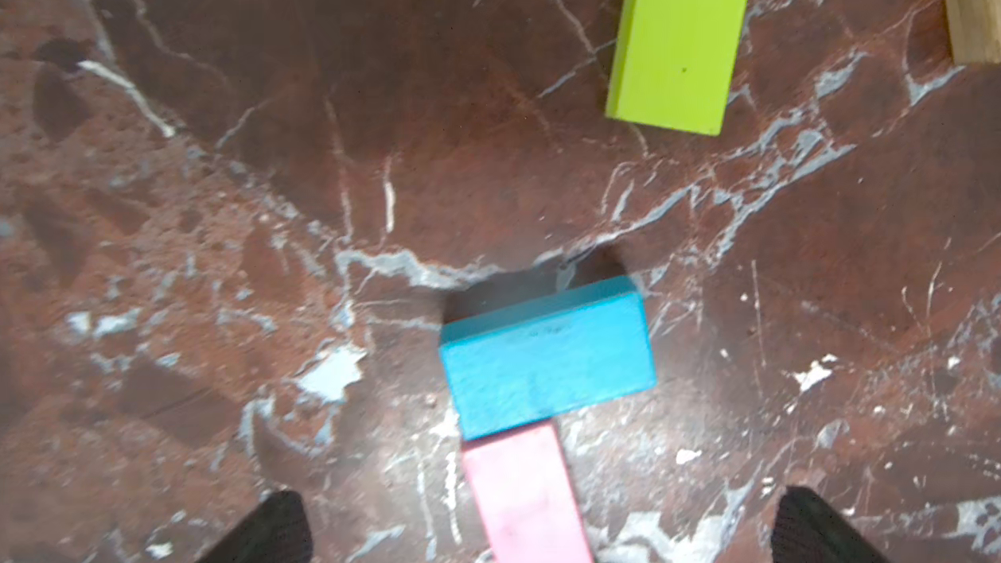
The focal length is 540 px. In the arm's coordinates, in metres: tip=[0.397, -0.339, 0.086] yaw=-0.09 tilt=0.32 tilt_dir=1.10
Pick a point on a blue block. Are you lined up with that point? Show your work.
Blue block: pixel (557, 354)
Where the gripper would land: (516, 364)
Gap right in the image ~ 0.012 m
Gap up in the image ~ 0.002 m
Image right, in the arm's axes = (cos(yaw), sin(yaw)) = (cos(-0.09), sin(-0.09)) = (0.996, -0.090)
Image up, in the arm's axes = (-sin(yaw), cos(yaw)) = (0.090, 0.996)
Move = gap right * image right + gap up * image up = 0.012 * (0.996, -0.090) + 0.002 * (0.090, 0.996) = (0.012, 0.001) m
Goal = tip + move = (0.397, -0.339) + (0.012, 0.001) = (0.409, -0.338) m
Distance to move = sqrt(0.012**2 + 0.001**2) = 0.012 m
Lined up (within 0.02 m)? 0.012 < 0.02, so yes
